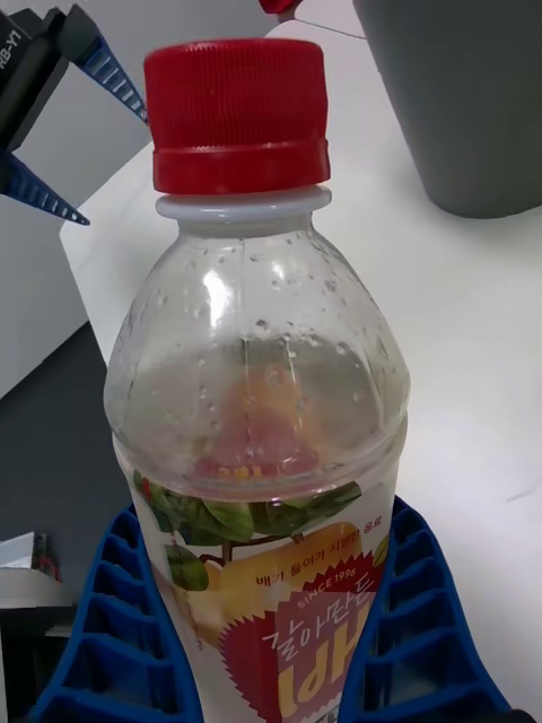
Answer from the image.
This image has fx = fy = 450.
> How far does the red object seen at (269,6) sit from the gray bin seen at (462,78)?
The actual distance between the gray bin seen at (462,78) and the red object seen at (269,6) is close to 86.2 centimeters.
